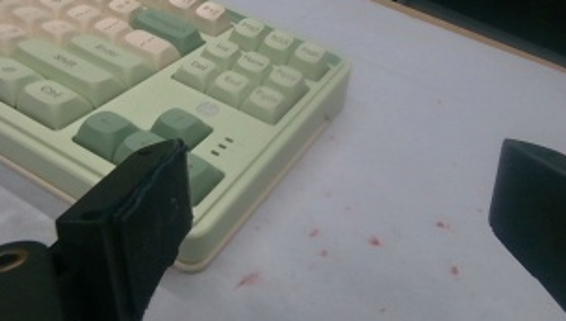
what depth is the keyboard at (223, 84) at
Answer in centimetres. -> 19.2 centimetres
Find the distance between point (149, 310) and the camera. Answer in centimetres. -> 13.9 centimetres
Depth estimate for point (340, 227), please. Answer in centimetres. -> 18.2 centimetres
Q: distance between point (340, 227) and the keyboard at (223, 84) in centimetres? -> 8.6 centimetres
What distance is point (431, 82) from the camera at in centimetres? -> 31.2 centimetres
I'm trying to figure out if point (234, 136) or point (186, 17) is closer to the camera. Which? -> point (234, 136)
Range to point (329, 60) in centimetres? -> 23.7 centimetres
